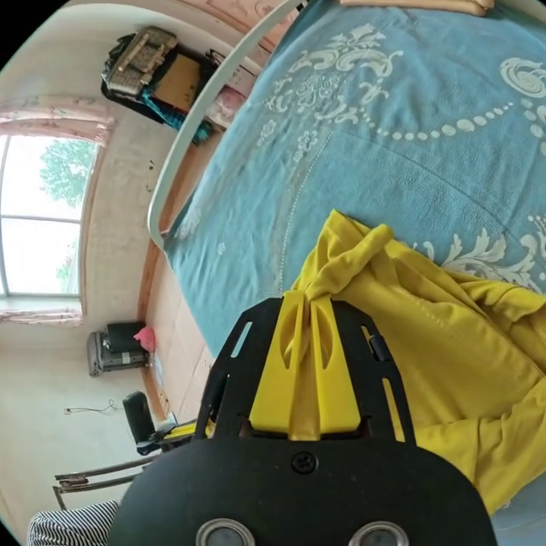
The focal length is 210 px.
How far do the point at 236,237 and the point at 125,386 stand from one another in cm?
390.4

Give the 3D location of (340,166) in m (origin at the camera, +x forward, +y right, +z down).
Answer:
(0.247, 0.082, -0.139)

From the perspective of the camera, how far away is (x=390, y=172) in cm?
20.0

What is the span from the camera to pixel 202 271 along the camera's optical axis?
457 millimetres

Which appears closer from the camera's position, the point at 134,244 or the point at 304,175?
the point at 304,175

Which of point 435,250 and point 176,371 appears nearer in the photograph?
point 435,250

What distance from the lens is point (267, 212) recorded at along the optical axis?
0.33 m

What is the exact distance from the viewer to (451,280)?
0.14 metres

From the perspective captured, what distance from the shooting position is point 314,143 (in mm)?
280

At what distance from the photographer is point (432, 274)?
5.82 inches

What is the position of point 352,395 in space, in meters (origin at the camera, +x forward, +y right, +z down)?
(0.059, 0.026, 0.041)

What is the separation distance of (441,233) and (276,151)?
0.29 m

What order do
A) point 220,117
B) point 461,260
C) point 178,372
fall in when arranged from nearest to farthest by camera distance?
1. point 461,260
2. point 220,117
3. point 178,372

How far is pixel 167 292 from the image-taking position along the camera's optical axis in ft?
8.03

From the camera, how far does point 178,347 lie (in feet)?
6.94

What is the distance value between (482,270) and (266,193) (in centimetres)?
31.3

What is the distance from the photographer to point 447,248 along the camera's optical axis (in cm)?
15.4

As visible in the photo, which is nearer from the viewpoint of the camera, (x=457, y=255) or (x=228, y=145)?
(x=457, y=255)

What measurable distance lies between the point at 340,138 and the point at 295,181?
0.09 m

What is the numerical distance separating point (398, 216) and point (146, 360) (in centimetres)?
398.9

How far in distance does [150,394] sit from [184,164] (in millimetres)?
3397

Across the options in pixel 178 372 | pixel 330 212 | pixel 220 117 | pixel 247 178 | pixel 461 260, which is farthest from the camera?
pixel 178 372

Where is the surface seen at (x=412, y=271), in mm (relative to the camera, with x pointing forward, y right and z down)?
(154, 118, -4)
